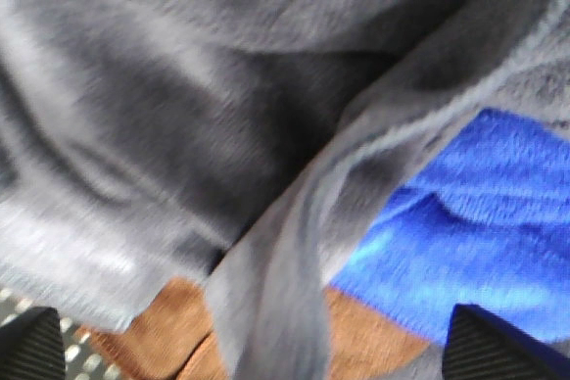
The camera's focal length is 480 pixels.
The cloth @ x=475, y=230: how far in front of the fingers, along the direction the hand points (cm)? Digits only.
3.7
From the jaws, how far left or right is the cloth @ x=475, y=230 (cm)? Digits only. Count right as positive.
6.9
